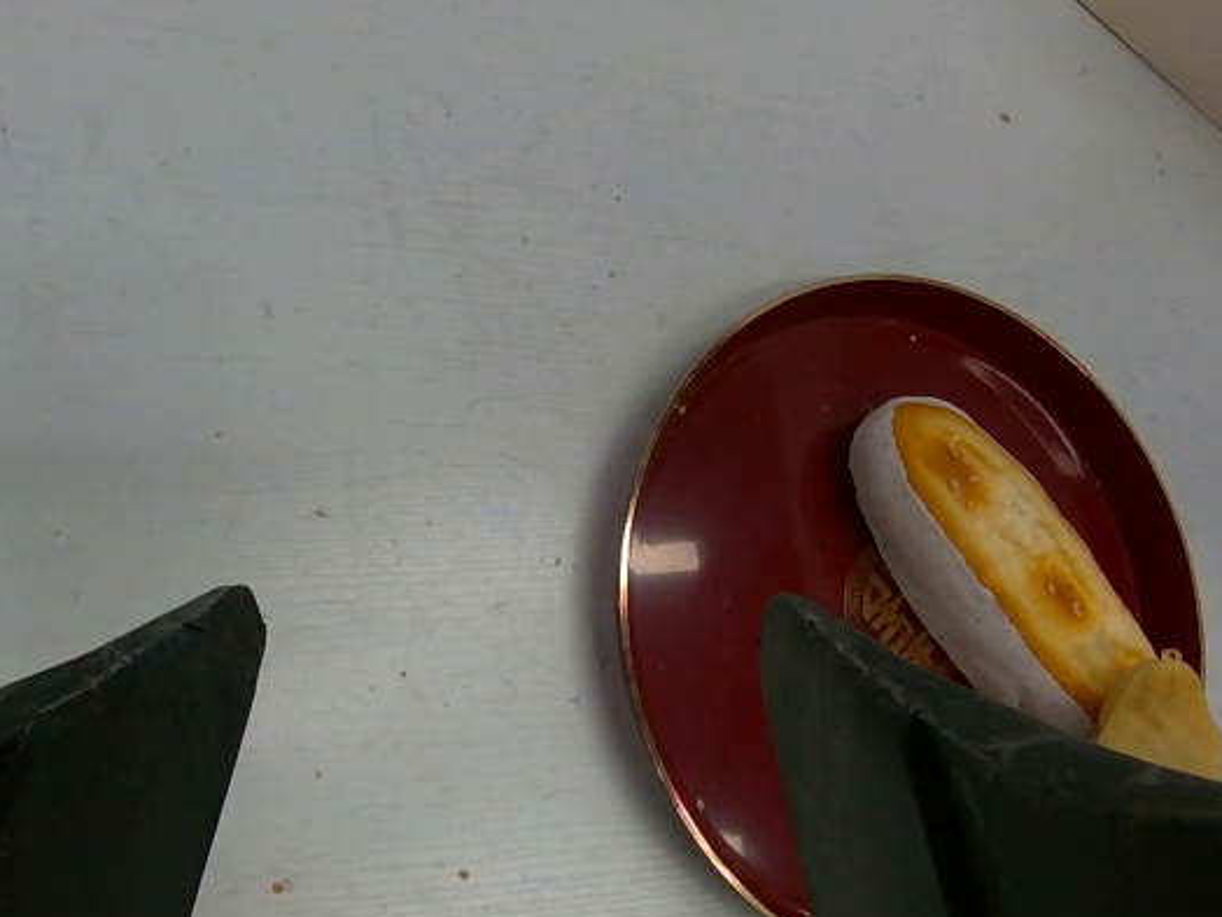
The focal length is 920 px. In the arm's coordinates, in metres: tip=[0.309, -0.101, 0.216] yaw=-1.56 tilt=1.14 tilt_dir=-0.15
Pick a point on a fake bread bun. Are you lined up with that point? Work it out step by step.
Fake bread bun: at (1003, 582)
Where the gripper would land if it went straight down: (342, 674)
Gap right in the picture ≈ 0.259 m
Gap up in the picture ≈ 0.039 m
Picture right, in the arm's axes = (cos(yaw), sin(yaw)) = (cos(-1.56), sin(-1.56)) = (0.011, -1.000)
Picture up, in the arm's axes = (-sin(yaw), cos(yaw)) = (1.000, 0.011)
Move = gap right × picture right + gap up × picture up = 0.259 × (0.011, -1.000) + 0.039 × (1.000, 0.011) = (0.042, -0.259) m
New position = tip + move = (0.309, -0.101) + (0.042, -0.259) = (0.351, -0.360) m
Distance to move = √(0.042² + (-0.259)²) = 0.262 m
Lined up (within 0.02 m)? 0.262 ≥ 0.02, so no
